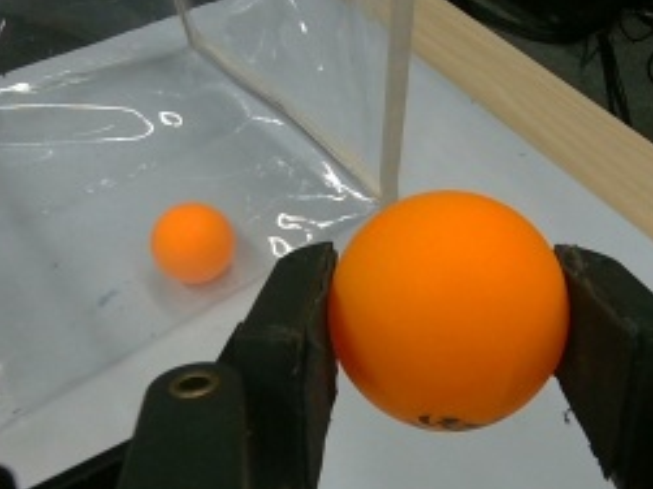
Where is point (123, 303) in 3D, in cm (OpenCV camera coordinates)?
(-10.1, 3.0, 29.9)

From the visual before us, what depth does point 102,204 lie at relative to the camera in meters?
0.338

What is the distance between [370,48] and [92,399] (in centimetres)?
21.7

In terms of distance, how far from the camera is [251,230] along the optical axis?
325 millimetres

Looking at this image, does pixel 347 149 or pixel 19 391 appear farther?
pixel 347 149

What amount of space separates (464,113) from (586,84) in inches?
46.97

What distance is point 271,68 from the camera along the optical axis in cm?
39.0

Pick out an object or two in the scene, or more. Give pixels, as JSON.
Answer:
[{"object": "orange ball", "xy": [448, 305]}]

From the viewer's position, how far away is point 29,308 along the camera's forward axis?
0.299 metres

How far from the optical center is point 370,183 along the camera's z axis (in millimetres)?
339

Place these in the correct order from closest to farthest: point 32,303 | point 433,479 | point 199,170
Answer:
point 433,479 < point 32,303 < point 199,170

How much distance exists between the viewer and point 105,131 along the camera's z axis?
1.213ft

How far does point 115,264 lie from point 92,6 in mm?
180

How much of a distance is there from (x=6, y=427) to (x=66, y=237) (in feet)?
0.340

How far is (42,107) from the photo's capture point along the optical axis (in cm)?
38.1

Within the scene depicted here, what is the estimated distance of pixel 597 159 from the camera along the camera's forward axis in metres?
0.382

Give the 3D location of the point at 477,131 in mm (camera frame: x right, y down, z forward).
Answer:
(101, -76, 371)

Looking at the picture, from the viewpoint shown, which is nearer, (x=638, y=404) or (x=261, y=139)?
(x=638, y=404)
